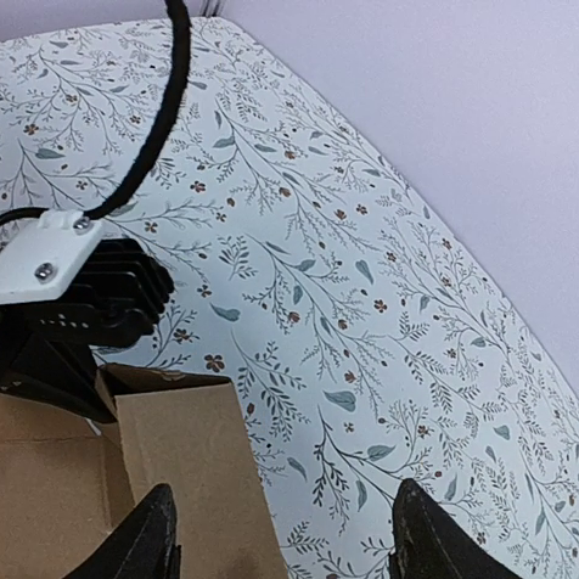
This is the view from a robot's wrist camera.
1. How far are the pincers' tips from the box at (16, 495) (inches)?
around 8.7 in
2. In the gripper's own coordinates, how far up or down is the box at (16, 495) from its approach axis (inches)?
4.8 in down
